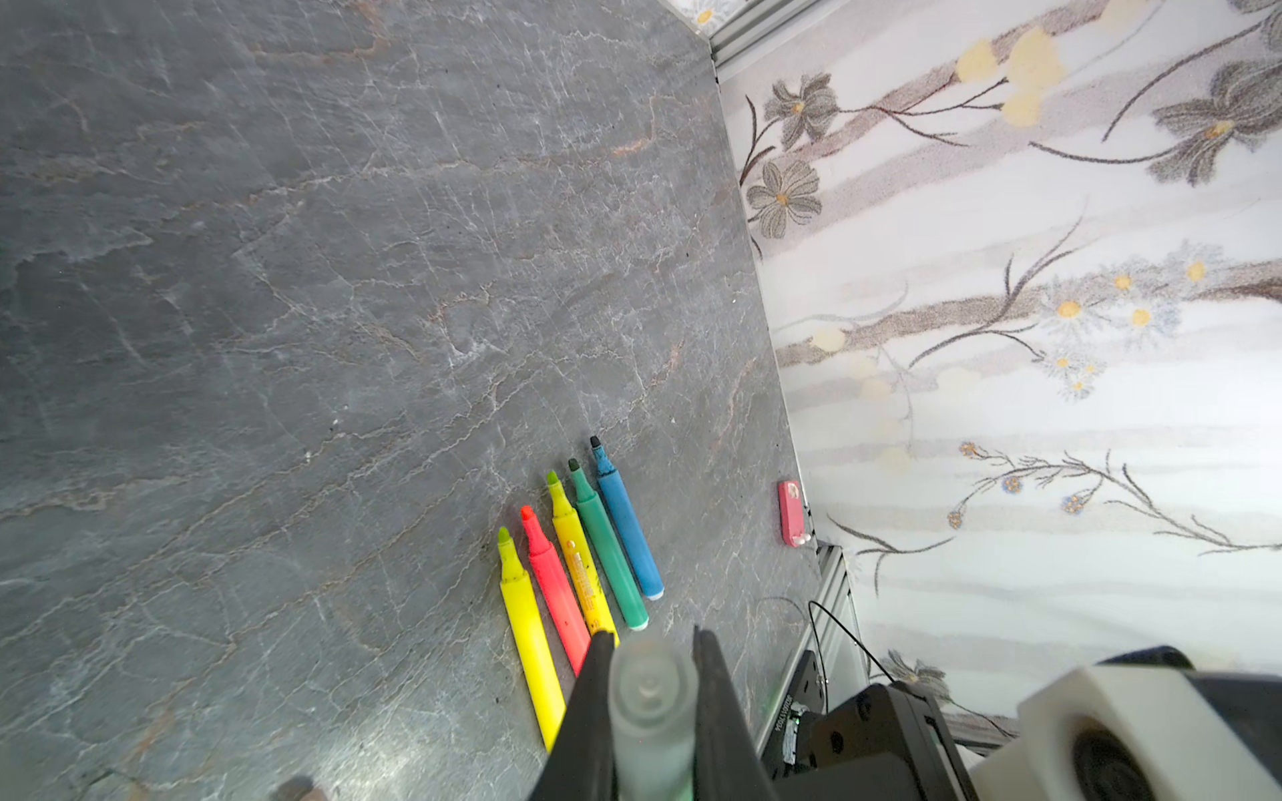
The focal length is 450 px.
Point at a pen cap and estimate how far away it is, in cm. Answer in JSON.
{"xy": [652, 671], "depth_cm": 7.8}
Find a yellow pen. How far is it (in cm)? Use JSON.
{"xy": [518, 591], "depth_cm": 23.0}
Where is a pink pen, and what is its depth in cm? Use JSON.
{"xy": [545, 563], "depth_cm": 24.6}
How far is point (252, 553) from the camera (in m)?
0.16
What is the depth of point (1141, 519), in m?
0.52
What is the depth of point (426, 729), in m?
0.20
